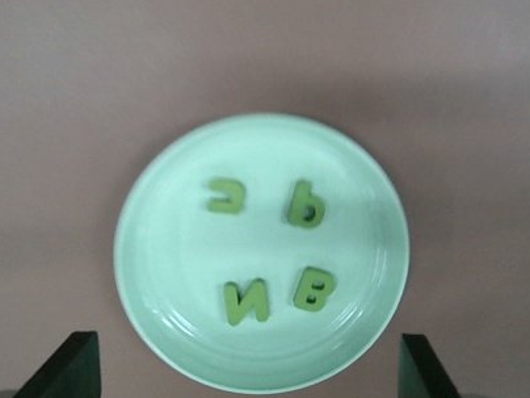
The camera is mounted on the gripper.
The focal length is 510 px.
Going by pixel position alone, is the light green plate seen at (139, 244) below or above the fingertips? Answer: Above.
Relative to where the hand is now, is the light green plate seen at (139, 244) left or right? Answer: Left.
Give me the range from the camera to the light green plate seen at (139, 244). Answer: 13.8 inches.
